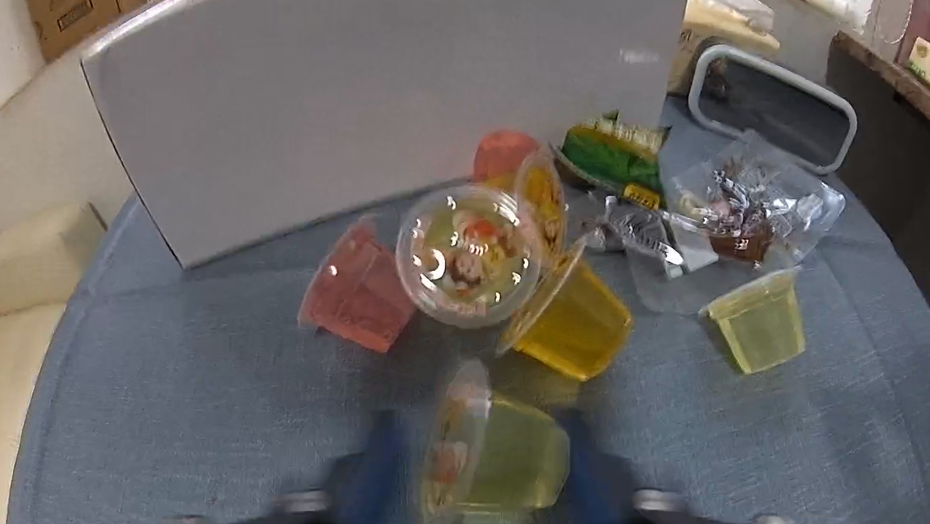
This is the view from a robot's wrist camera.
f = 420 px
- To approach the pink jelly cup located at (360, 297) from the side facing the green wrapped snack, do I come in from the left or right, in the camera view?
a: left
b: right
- b
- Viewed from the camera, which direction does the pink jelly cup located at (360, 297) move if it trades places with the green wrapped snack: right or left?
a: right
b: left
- a
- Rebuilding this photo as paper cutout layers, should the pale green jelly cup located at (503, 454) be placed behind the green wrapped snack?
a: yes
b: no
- b
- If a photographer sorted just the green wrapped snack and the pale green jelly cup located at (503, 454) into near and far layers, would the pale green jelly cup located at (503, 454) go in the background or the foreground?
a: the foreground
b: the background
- a
